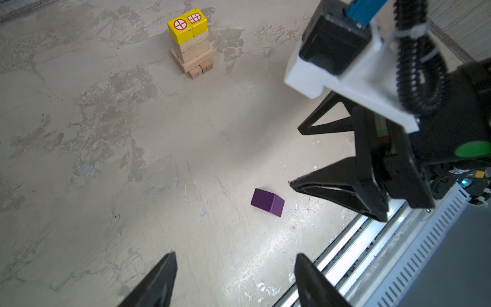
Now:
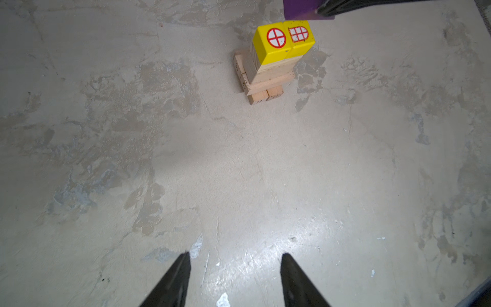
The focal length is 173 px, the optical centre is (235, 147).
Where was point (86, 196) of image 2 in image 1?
[93, 167]
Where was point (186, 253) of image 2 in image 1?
[169, 186]
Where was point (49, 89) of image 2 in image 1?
[54, 108]
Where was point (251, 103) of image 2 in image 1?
[192, 78]
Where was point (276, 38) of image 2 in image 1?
[180, 24]
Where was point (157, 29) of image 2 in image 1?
[116, 51]
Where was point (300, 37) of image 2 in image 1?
[196, 19]
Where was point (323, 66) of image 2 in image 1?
[240, 38]
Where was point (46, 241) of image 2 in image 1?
[73, 201]
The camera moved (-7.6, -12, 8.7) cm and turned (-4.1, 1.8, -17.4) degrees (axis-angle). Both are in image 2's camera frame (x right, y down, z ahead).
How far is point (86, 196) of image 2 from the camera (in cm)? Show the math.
In image 1: (93, 167)
Lens distortion: small
With the camera's turn undone = (93, 167) rotated by (4.1, -1.8, 17.4) degrees = (86, 110)
Disparity in y = 110 - 196 = -86 px
Pixels from centre = 110 - 147 = -37 px
Depth = (focal length * move down - pixels from centre * move ahead) / disparity = (173 * (-12) - (-37) * 8.7) / (-86) = (-2076 - (-321.9)) / (-86) = -1754.1 / (-86) = 20.4 cm
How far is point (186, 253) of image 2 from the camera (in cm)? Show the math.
In image 1: (169, 186)
Lens distortion: small, but non-square pixels can throw off triangulation
Estimated depth ~ 21.5 cm
